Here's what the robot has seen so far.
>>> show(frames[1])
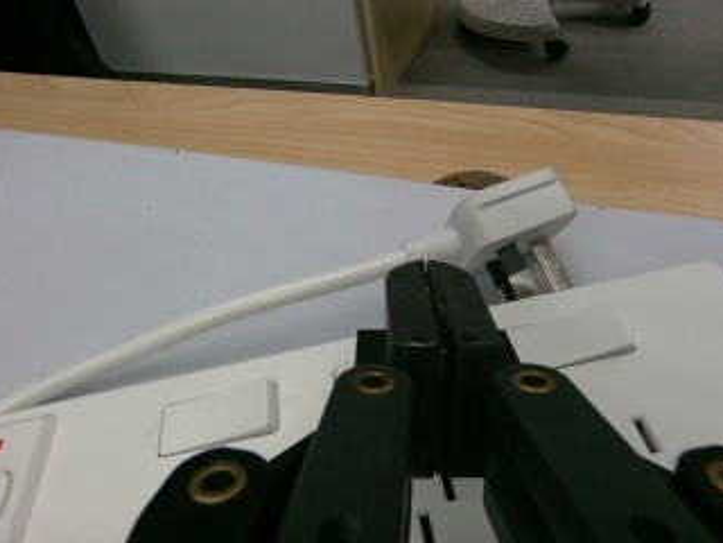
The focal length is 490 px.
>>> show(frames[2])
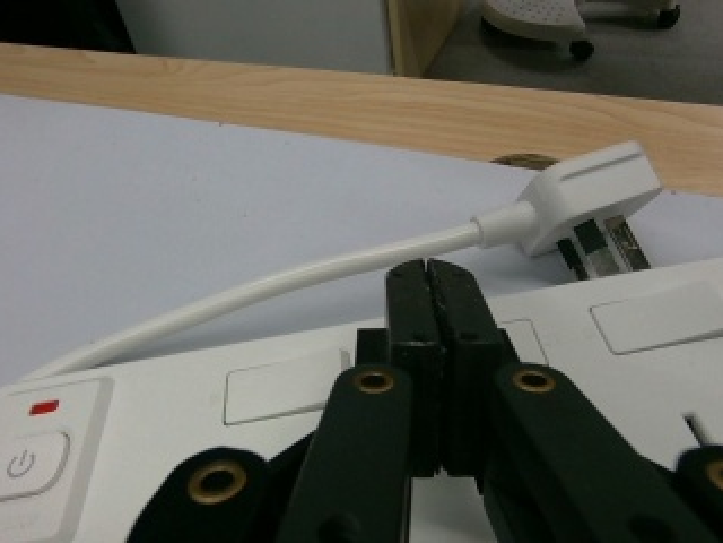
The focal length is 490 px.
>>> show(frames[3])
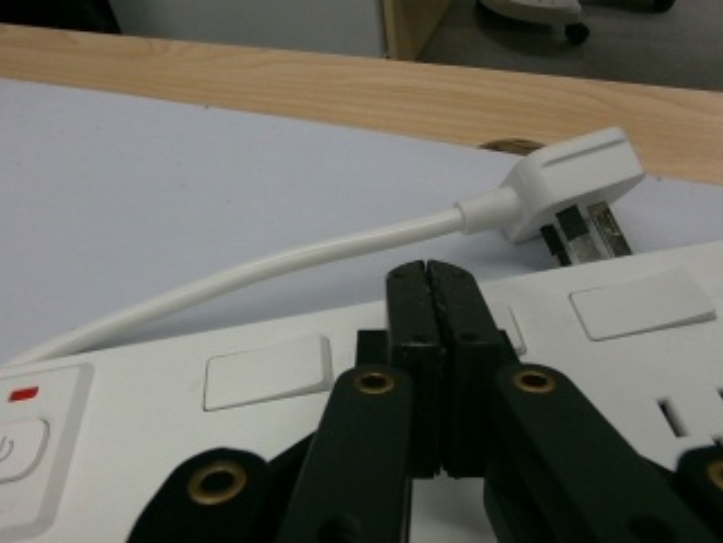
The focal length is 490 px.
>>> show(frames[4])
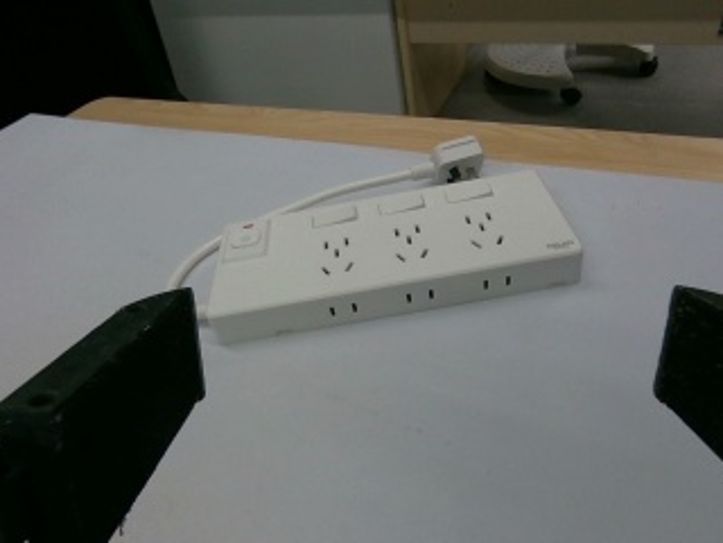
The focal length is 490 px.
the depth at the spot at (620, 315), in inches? 10.1 inches.
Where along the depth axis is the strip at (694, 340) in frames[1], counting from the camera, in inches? 4.5 inches.
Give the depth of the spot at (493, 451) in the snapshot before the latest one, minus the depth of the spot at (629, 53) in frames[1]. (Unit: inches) -53.8 inches.
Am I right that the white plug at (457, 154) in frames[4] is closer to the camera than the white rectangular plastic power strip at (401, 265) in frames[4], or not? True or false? False.
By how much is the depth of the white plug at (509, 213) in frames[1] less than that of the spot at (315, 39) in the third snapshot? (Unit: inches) 49.8 inches.
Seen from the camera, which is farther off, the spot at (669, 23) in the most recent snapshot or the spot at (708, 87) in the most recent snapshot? The spot at (708, 87) in the most recent snapshot.
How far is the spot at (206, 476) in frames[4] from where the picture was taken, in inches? 9.2 inches.
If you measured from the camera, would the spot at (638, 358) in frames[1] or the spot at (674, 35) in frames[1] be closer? The spot at (638, 358) in frames[1].
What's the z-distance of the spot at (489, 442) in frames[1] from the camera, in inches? 3.0 inches.
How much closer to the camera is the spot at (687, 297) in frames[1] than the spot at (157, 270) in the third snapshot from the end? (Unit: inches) 2.4 inches.
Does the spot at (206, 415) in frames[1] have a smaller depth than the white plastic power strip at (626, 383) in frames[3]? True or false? False.
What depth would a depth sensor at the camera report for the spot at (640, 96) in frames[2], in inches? 50.9 inches.
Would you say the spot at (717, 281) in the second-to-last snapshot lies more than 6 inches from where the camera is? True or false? False.
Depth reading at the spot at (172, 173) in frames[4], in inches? 18.2 inches.
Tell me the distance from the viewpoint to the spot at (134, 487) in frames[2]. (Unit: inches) 4.1 inches.
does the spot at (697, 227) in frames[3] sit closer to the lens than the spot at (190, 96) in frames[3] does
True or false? True.
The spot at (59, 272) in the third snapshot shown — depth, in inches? 7.2 inches.
